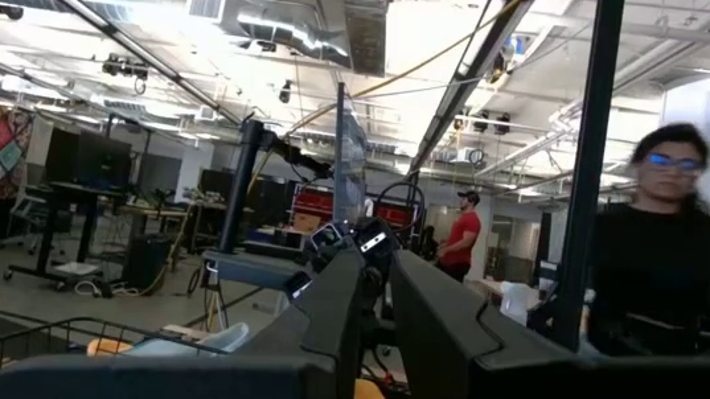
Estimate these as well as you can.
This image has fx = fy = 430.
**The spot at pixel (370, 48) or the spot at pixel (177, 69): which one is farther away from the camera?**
the spot at pixel (177, 69)

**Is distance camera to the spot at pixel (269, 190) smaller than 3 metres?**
no

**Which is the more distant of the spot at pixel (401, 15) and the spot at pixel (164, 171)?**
the spot at pixel (164, 171)

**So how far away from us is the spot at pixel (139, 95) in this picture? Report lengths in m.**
5.34 metres

